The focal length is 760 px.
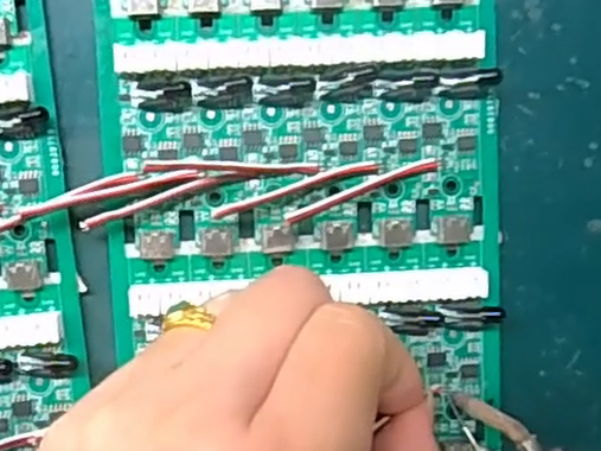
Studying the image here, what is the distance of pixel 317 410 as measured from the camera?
151 mm

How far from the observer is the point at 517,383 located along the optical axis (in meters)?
0.220

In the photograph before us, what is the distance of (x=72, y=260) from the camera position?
8.02 inches

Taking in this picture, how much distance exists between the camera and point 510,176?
0.707 feet

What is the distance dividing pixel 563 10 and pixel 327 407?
0.131 metres

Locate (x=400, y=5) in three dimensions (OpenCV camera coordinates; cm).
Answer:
(2.6, -5.8, 20.4)

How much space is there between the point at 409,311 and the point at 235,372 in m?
0.070

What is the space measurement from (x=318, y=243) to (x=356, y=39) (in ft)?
0.181

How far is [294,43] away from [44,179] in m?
0.075

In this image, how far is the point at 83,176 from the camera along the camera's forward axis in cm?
20.3

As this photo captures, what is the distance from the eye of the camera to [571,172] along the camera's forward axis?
217 mm

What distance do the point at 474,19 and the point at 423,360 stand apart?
3.70 inches

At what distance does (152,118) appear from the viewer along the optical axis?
20.1cm

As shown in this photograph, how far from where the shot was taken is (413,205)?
210 millimetres

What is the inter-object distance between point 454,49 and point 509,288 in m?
0.069

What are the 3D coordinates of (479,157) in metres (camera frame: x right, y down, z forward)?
(0.049, -0.019, 0.210)

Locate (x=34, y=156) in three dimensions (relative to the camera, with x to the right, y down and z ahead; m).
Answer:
(-0.071, -0.018, 0.200)

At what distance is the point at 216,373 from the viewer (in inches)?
6.21
